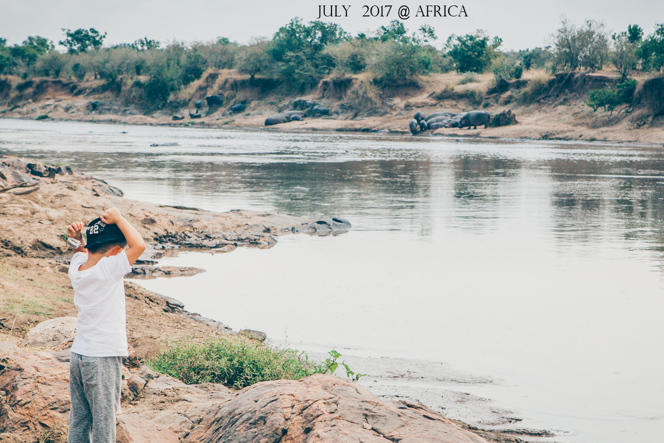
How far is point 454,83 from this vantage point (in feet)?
212

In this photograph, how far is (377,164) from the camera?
30.2 meters

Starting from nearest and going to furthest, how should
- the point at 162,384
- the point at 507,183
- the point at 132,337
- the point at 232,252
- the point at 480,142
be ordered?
1. the point at 162,384
2. the point at 132,337
3. the point at 232,252
4. the point at 507,183
5. the point at 480,142

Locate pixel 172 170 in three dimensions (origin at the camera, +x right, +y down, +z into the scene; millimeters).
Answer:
(-5526, -1754, 25589)

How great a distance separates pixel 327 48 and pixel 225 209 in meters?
62.1

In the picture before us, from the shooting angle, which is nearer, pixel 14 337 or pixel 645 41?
pixel 14 337

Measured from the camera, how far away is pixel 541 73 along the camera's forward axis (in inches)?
2268

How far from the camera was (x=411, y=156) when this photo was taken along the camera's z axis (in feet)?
113

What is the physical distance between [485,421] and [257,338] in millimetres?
2893

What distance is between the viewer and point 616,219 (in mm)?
15965

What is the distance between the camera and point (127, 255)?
3.70 meters

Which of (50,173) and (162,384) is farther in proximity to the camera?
(50,173)

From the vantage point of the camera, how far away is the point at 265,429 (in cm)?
386

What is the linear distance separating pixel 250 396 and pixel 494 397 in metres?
2.61

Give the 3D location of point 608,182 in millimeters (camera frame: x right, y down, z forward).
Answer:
(8970, -1280, 23153)

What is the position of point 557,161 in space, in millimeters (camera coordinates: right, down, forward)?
(9903, -2624, 31449)

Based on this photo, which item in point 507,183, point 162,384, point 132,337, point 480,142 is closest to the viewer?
point 162,384

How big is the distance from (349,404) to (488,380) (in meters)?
2.94

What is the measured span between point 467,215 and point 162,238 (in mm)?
7104

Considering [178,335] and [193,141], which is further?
[193,141]

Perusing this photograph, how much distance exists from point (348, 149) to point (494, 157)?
8.66 meters

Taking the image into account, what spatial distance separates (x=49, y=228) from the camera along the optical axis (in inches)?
457

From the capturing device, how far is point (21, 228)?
448 inches
